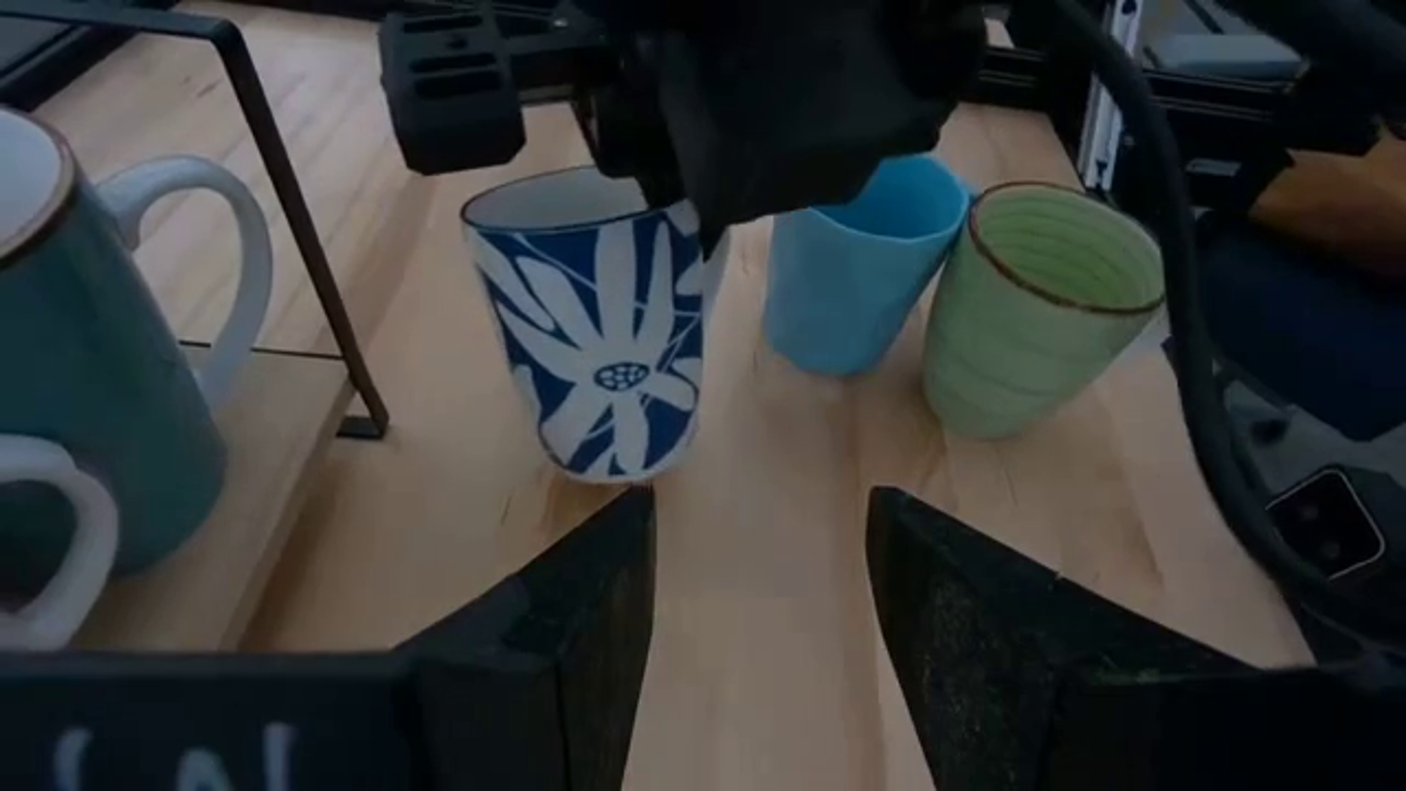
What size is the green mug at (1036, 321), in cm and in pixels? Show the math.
Real size ~ 12.2 cm
Edge pixels: (986, 438), (1090, 199)
Apparent size = sqrt((1090 - 986)**2 + (438 - 199)**2) = 261 px
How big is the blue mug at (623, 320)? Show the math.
Real size ~ 12.0 cm
Edge pixels: (574, 169), (670, 464)
Apparent size = sqrt((670 - 574)**2 + (464 - 169)**2) = 310 px
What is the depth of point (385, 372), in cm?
34.9
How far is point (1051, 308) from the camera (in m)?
0.28
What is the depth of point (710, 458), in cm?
33.9
